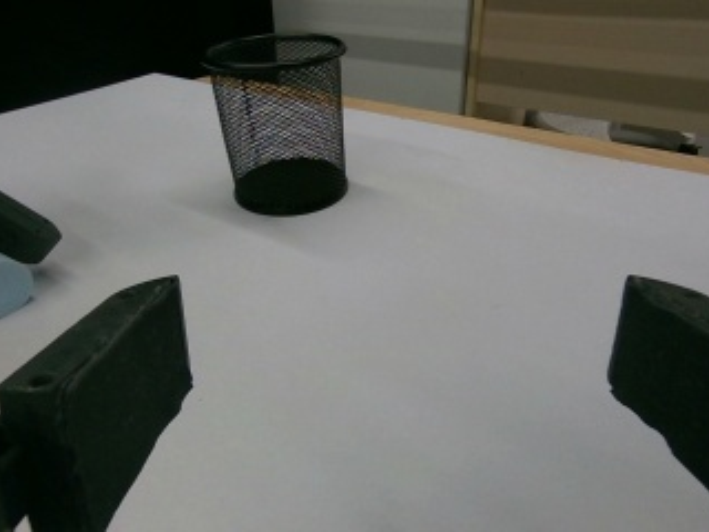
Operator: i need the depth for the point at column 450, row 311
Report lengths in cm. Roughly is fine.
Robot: 24 centimeters.
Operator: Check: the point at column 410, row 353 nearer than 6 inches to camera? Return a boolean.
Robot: False
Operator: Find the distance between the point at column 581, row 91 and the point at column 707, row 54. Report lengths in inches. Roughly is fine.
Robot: 11 inches.
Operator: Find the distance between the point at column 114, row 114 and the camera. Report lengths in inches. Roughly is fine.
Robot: 21 inches.
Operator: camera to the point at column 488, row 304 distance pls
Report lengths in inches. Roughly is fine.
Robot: 9 inches.
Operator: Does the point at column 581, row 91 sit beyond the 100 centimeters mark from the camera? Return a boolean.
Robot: True
